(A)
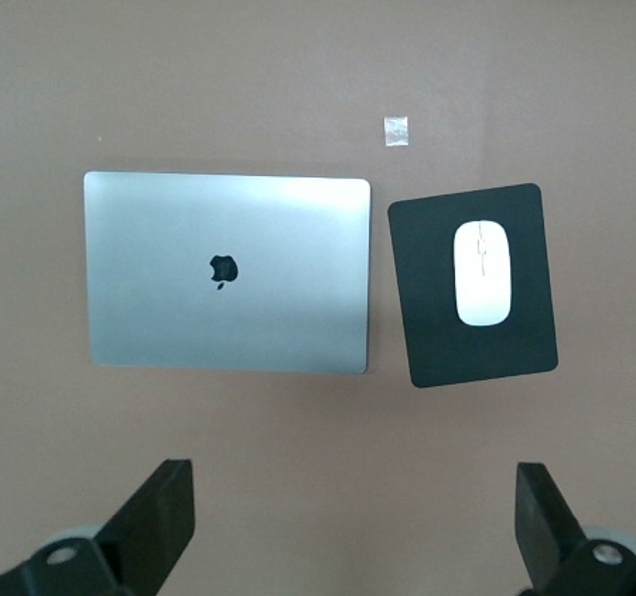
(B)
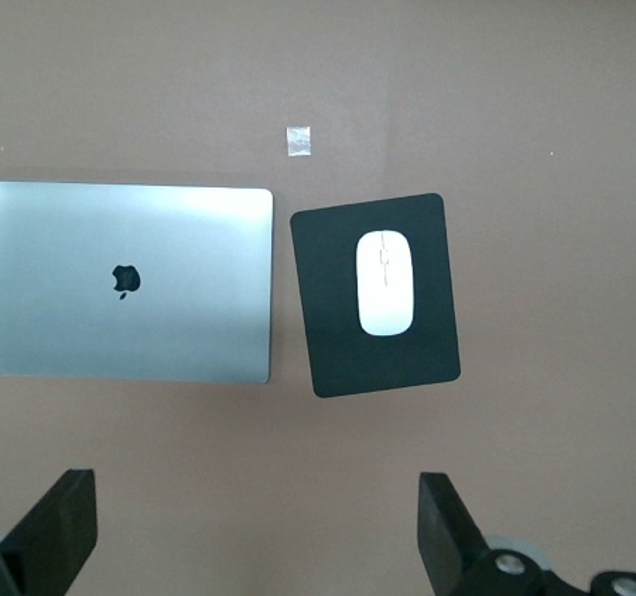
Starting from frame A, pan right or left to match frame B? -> right
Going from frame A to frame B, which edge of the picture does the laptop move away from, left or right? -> right
